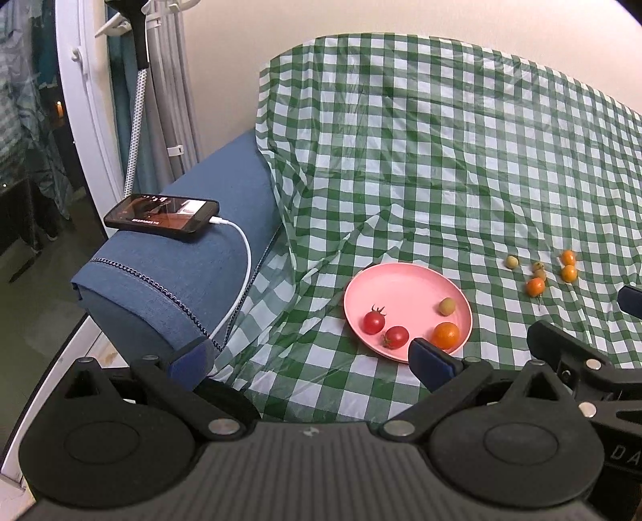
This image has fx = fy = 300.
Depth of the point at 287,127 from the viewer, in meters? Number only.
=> 0.642
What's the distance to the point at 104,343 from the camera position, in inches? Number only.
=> 35.8
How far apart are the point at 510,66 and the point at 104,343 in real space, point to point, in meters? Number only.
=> 1.623
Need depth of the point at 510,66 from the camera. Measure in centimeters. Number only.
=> 53.7
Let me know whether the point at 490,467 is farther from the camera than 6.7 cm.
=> No
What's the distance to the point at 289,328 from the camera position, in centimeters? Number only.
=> 41.5
